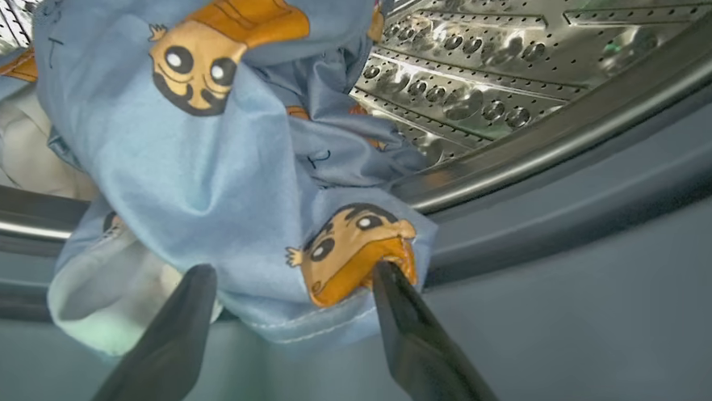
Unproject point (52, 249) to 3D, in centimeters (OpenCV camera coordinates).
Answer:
(-11.1, 1.8, 13.3)

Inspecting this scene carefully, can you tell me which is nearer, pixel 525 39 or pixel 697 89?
pixel 697 89

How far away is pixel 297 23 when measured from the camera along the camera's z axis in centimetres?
13.5

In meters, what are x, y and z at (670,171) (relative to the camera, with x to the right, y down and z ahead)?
(0.084, -0.008, 0.116)

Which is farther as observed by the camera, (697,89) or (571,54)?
(571,54)

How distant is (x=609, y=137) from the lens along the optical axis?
0.131 meters

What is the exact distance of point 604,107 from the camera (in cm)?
13.3

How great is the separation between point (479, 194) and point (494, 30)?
20.3cm

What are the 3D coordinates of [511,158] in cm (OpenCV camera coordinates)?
(5.3, -1.4, 14.5)

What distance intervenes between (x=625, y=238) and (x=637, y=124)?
0.118ft

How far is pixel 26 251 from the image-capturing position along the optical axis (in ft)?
0.426

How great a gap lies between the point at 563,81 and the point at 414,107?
0.098m

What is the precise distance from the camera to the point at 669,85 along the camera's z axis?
12.2cm

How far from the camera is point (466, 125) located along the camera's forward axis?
0.927 ft

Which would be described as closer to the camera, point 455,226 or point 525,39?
point 455,226

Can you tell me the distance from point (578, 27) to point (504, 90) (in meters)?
0.053

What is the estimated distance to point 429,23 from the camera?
0.343 metres

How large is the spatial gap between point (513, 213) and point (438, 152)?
153 millimetres

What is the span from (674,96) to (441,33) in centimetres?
23.5

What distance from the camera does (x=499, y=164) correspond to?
0.146 metres

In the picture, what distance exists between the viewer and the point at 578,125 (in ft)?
0.447
